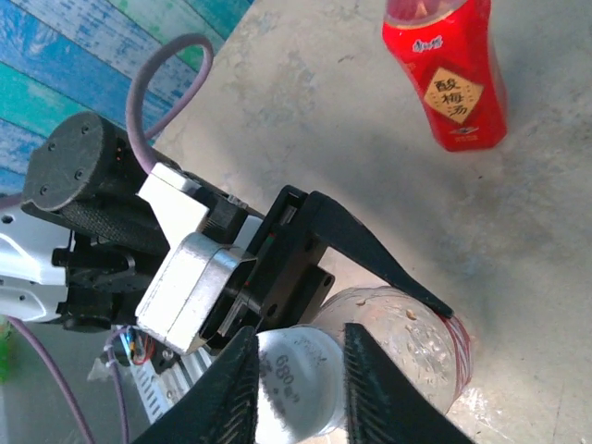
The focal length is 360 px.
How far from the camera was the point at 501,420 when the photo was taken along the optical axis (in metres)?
0.275

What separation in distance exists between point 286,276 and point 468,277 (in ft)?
0.649

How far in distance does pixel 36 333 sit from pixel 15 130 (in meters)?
0.388

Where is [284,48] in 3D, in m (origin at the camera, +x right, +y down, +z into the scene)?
(-0.017, -0.253, 0.532)

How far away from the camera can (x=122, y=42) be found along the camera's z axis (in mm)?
586

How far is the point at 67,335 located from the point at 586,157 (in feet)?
2.533

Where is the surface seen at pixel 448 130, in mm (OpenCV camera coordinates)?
(132, -77, 313)

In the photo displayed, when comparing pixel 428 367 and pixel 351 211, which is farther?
pixel 351 211

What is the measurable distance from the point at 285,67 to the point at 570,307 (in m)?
0.440

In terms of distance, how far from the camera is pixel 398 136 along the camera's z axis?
15.39 inches

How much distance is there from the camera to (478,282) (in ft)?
1.017

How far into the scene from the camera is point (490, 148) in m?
0.334

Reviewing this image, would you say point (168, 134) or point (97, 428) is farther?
point (168, 134)

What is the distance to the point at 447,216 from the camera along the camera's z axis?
339 millimetres

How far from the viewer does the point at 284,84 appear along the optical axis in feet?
1.674

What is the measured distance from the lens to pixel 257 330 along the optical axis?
0.637ft

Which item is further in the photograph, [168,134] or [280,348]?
[168,134]
